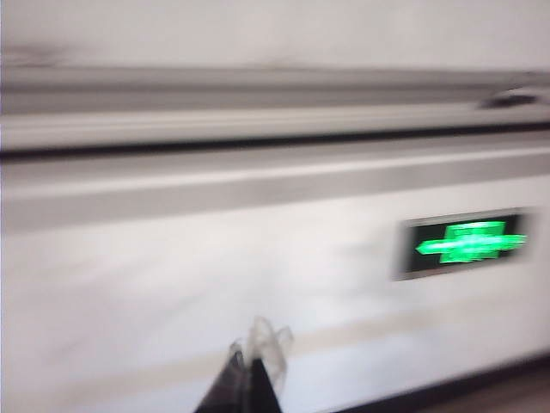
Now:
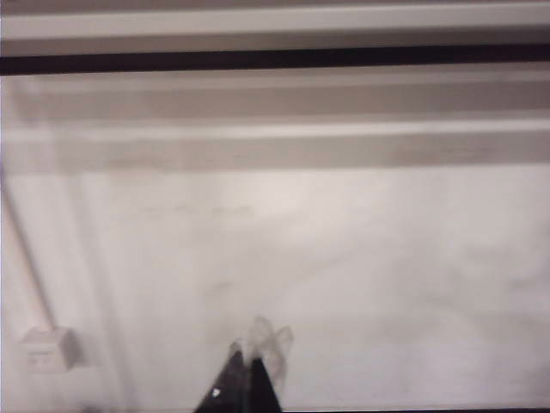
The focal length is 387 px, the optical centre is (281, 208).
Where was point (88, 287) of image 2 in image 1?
out of view
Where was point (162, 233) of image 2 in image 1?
out of view
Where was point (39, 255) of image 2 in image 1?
out of view
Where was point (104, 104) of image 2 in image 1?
out of view
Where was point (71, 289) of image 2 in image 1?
out of view
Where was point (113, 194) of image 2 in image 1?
out of view
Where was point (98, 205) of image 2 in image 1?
out of view
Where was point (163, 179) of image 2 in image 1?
out of view
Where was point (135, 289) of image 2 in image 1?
out of view
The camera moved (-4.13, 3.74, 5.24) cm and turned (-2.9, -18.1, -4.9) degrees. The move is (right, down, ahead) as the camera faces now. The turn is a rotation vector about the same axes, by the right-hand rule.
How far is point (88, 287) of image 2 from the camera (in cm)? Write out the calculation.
In image 1: out of view, so can't triangulate
Estimated depth ~ 52.1 cm
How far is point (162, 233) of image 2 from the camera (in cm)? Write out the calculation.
In image 1: out of view, so can't triangulate
Estimated depth ~ 48.4 cm
